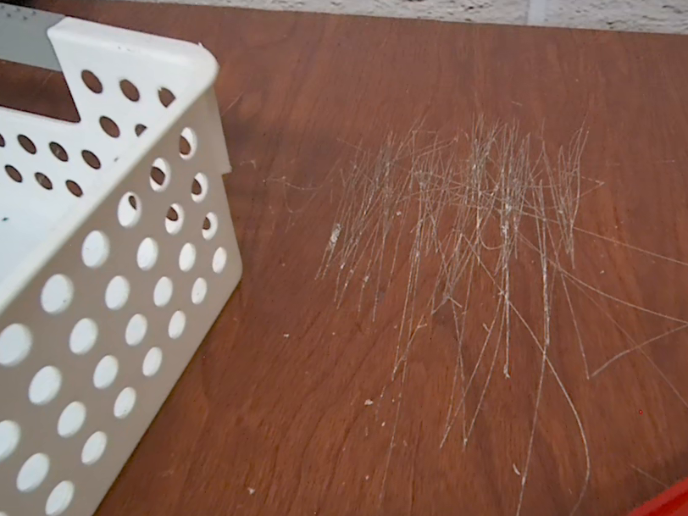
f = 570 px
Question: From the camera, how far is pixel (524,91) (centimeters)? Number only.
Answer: 32.0

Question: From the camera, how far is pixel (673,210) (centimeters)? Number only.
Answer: 24.4

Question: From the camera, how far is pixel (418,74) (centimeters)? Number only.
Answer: 33.9

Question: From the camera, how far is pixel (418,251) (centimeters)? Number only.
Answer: 23.8

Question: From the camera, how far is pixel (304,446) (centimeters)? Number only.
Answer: 18.3

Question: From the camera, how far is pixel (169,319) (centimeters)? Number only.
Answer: 18.9

